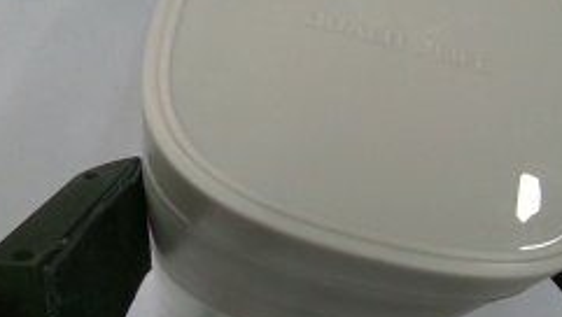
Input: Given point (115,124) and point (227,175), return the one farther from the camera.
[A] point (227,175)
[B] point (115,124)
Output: B
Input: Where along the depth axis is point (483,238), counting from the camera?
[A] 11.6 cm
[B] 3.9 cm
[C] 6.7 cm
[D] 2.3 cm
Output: C
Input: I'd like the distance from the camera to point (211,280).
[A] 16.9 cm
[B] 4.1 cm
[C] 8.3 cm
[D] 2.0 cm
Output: C
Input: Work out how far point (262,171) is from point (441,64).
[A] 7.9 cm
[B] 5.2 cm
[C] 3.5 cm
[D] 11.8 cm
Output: C
